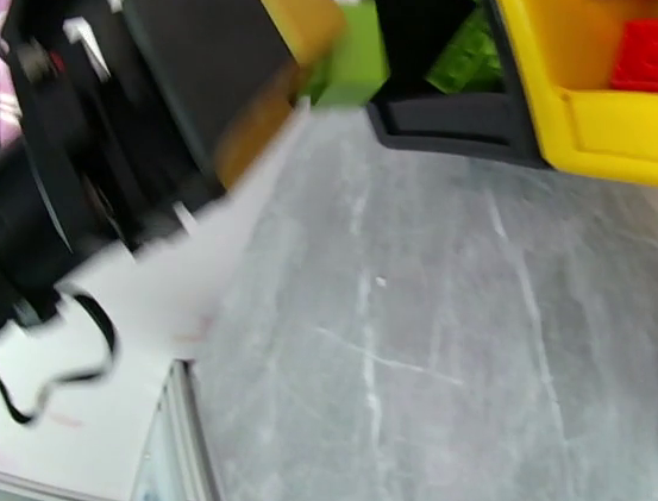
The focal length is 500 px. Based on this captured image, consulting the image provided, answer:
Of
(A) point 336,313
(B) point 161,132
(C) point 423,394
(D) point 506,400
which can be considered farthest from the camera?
(A) point 336,313

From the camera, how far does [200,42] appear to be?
0.382 ft

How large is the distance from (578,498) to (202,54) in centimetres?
17.5

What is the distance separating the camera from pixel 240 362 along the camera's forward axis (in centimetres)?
40.6

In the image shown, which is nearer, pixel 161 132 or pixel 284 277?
pixel 161 132

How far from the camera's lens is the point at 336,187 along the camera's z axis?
360 millimetres

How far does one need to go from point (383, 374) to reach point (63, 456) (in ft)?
1.90

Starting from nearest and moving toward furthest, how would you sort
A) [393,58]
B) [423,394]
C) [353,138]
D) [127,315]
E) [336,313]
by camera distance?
[423,394] → [393,58] → [336,313] → [353,138] → [127,315]

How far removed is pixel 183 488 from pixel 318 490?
239 millimetres

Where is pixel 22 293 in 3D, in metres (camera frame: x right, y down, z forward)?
(-0.097, 0.011, 0.132)

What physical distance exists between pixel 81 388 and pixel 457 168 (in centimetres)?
54.4

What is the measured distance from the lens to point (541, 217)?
19.3cm

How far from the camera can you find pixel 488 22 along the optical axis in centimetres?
14.5

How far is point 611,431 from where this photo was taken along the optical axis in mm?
136

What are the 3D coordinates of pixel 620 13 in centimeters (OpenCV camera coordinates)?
(10.3, -9.1, 14.6)

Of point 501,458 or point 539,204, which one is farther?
point 539,204

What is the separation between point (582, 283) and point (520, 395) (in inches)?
1.90

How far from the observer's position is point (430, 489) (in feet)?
0.64

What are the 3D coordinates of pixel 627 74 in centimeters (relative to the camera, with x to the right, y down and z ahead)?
(10.1, -6.5, 14.4)

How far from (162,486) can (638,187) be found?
0.55 meters

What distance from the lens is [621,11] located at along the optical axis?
0.477 feet

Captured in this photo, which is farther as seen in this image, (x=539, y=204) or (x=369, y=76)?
(x=539, y=204)

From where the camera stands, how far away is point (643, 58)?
0.459 feet
